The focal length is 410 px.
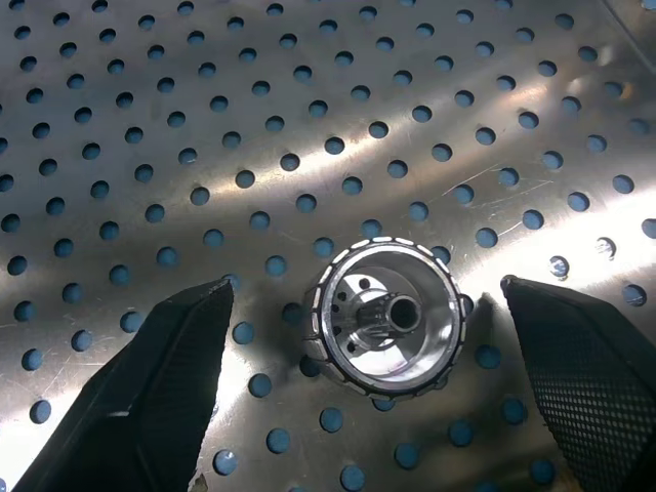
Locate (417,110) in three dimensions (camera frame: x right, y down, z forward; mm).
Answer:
(33, -47, 138)

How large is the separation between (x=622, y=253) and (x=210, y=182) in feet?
0.414

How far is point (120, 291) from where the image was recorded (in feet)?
0.383

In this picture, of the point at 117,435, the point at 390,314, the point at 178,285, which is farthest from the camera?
the point at 178,285

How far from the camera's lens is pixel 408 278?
0.332 feet

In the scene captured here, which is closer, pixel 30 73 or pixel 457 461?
pixel 457 461

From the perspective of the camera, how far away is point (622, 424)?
6.5 cm

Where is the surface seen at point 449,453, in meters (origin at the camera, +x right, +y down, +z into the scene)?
(0.032, 0.052, 0.102)

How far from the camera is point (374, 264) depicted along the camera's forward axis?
10.1cm

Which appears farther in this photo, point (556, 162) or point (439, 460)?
point (556, 162)

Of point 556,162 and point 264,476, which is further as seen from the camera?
point 556,162

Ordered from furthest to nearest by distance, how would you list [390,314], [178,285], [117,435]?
1. [178,285]
2. [390,314]
3. [117,435]

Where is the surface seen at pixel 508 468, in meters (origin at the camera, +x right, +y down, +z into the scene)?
(0.047, 0.055, 0.100)

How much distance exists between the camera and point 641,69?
0.141m

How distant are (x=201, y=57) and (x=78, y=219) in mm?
70

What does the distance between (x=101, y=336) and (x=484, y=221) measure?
11.5 cm

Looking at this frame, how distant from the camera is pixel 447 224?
123mm

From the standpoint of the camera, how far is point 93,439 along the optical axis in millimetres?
55

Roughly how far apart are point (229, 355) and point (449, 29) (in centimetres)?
13.5

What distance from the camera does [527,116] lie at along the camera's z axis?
13.6 centimetres

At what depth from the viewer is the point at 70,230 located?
123mm

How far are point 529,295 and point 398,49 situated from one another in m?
0.099

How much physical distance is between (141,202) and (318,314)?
7.1 cm
